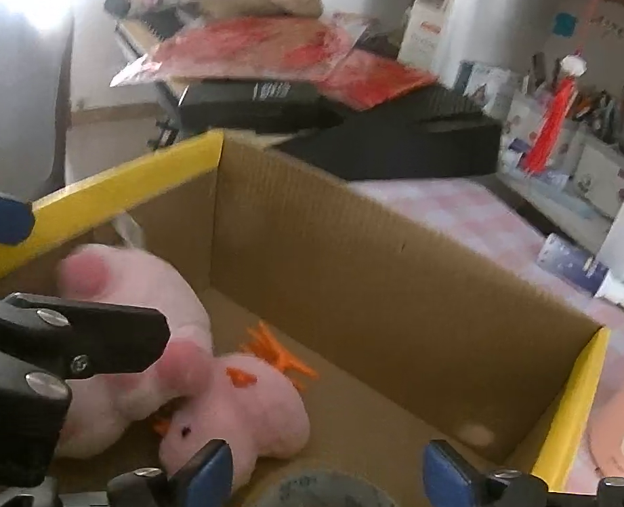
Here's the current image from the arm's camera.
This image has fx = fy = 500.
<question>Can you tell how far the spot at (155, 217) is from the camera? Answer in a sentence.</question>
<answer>I'd say 0.276 meters.</answer>
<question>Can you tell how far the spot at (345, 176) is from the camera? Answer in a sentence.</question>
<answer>I'd say 0.549 meters.</answer>
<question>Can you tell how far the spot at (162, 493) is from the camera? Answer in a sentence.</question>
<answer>I'd say 0.086 meters.</answer>
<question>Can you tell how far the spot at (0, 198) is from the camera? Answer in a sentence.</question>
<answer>I'd say 0.167 meters.</answer>
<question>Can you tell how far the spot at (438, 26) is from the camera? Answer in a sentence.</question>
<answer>I'd say 0.753 meters.</answer>
